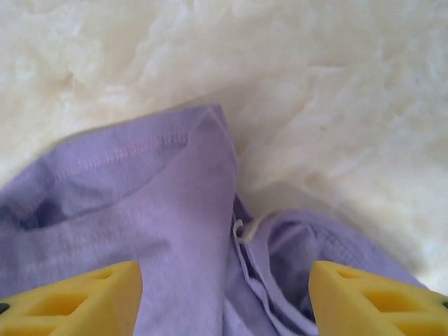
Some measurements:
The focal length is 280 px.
Input: Measure the straight-line distance from point 173,201 to the t-shirt near 175,225. I need it in m. Just the number.
Output: 0.013
Input: am i right that point 347,180 is further from camera than point 286,313
Output: yes
Input: Measure how far point 347,180 and point 414,174 are from each other. I need it in m. Just the number.
Output: 0.039
Input: How far is the t-shirt near 175,225 from me, looking through this camera? I need it in m. Just the number.
Output: 0.153
